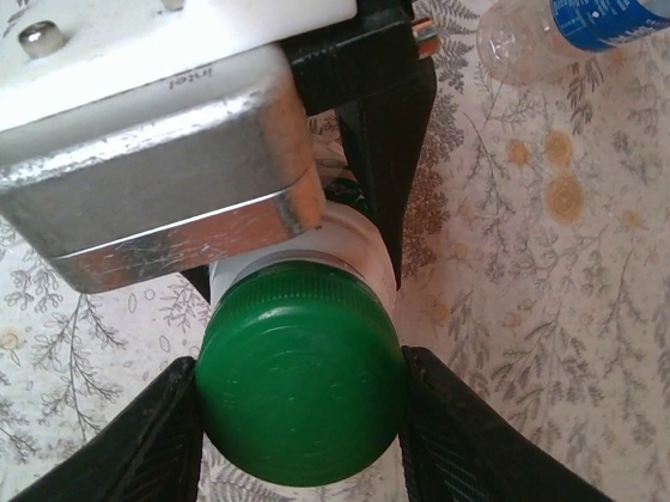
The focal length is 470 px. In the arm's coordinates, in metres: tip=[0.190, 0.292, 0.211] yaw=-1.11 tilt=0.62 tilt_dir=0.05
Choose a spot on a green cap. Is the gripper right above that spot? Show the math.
Green cap: at (299, 401)
Where the gripper would land: (298, 375)
Offset right in the picture ≈ -0.003 m
Offset up in the picture ≈ -0.002 m
Picture right, in the arm's axes = (cos(yaw), sin(yaw)) = (cos(-1.11), sin(-1.11)) = (0.445, -0.896)
Picture up, in the arm's axes = (-sin(yaw), cos(yaw)) = (0.896, 0.445)
Move = offset right × picture right + offset up × picture up = -0.003 × (0.445, -0.896) + (-0.002) × (0.896, 0.445) = (-0.003, 0.002) m
Target = tip + move = (0.190, 0.292) + (-0.003, 0.002) = (0.187, 0.294) m
Distance to move = √((-0.003)² + 0.002²) = 0.004 m
Lined up (within 0.02 m)? 0.004 < 0.02, so yes
